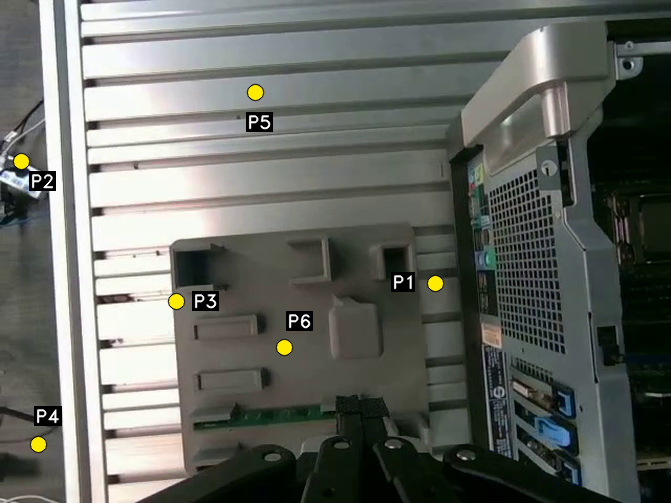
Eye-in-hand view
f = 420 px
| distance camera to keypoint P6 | 36.3 cm |
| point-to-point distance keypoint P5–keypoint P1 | 23.9 cm |
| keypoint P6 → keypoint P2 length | 122.9 cm |
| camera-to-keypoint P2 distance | 117.6 cm |
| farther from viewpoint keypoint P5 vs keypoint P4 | Keypoint P4 |
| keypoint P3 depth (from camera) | 36.3 cm |
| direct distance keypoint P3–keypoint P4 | 117.7 cm |
